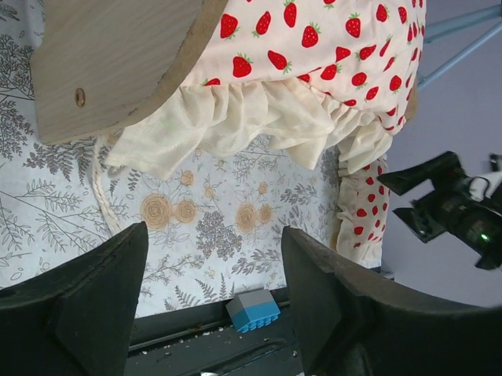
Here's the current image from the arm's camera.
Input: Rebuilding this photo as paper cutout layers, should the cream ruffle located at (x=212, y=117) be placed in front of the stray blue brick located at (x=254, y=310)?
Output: Yes
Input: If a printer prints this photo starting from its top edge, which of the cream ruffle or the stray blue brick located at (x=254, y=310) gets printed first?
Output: The cream ruffle
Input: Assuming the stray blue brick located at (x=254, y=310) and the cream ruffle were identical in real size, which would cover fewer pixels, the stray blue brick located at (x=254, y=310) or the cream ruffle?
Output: The stray blue brick
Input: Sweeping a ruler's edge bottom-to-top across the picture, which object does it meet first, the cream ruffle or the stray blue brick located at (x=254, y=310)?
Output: The stray blue brick
